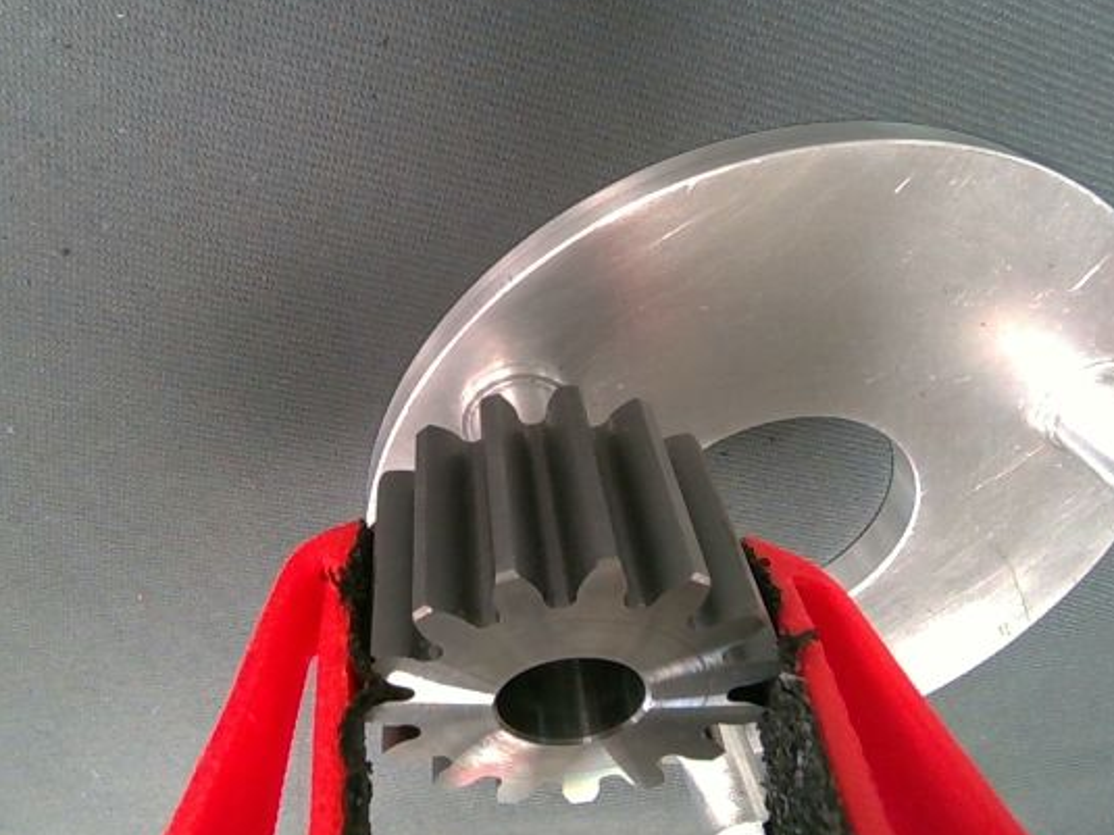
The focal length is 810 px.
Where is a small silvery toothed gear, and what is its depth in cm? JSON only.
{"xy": [571, 617], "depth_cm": 7.3}
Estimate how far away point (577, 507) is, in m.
0.075
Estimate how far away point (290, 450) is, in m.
0.125
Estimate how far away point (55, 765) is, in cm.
16.3
